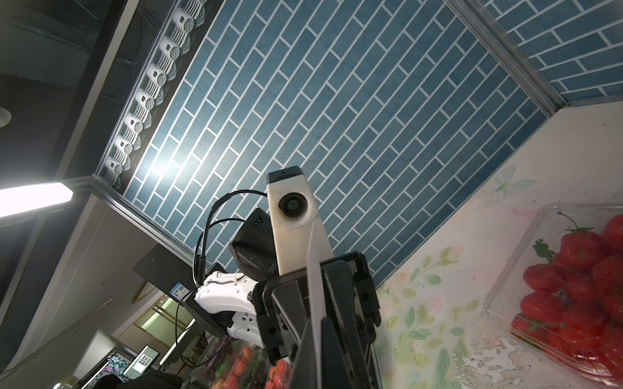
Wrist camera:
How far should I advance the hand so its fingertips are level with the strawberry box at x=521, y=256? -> 0.202m
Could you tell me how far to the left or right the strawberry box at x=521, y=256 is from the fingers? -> 0.312m right
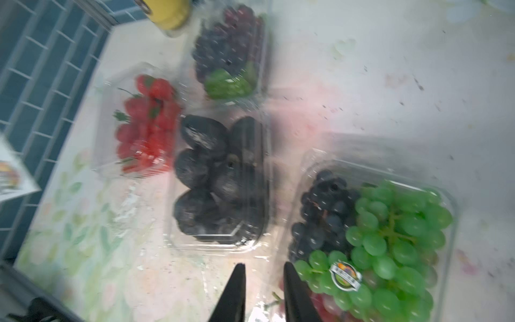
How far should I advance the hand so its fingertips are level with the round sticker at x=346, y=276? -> 0.041m
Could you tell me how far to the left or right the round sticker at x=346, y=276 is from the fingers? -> 0.075m right
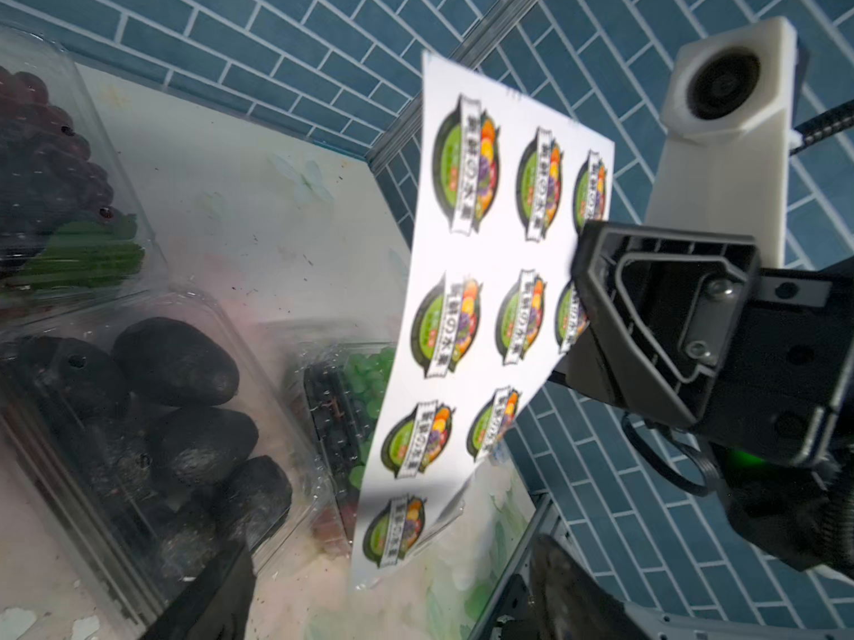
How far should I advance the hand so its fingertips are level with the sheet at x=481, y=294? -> 0.017m
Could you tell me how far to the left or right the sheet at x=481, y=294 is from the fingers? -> 0.021m right
